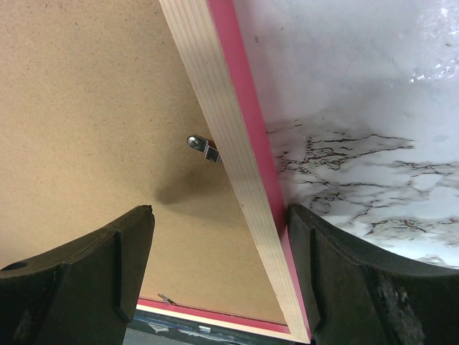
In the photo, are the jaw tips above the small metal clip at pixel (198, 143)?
No.
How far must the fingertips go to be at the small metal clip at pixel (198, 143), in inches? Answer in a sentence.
Distance is 1.6 inches.
